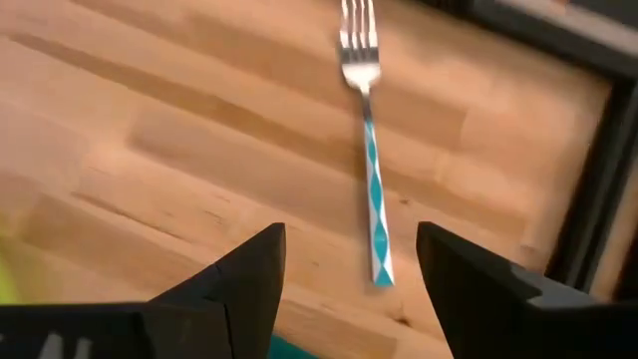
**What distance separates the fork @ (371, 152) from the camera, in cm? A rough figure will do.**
24 centimeters

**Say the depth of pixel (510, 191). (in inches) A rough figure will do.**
10 inches

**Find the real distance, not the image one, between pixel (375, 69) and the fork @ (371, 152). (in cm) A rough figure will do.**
6 centimeters

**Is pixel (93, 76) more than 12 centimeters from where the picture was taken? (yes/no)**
yes

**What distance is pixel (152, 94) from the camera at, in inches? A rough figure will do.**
9 inches

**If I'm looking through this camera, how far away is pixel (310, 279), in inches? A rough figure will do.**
9 inches

